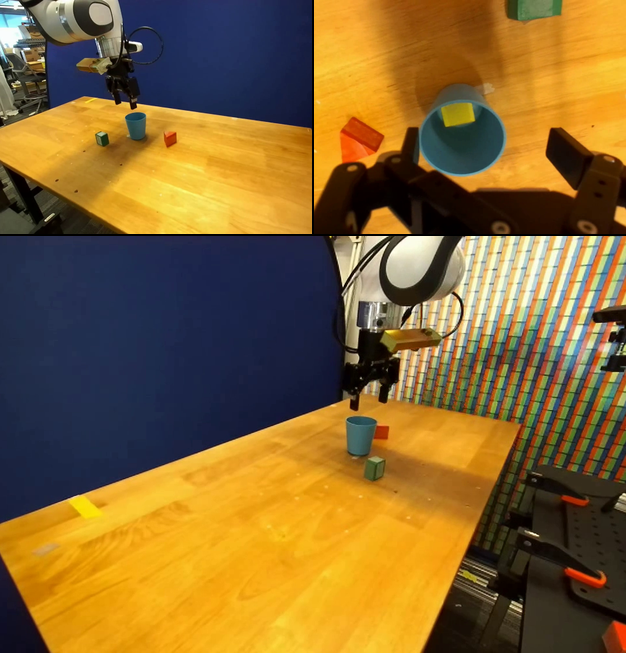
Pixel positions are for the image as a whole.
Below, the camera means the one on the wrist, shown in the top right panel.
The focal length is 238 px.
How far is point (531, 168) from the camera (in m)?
0.32
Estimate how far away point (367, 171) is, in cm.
11.0
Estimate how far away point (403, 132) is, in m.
0.31
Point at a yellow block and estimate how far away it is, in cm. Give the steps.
Position in the image: (458, 114)
Edges: (442, 117), (473, 110)
Size in pixels = sqrt((473 - 442)^2 + (117 - 110)^2) = 32 px
Actual size: about 3.3 cm
Distance from the camera = focal length * actual size / size in pixels = 238 * 3.3 / 32 = 24.5 cm
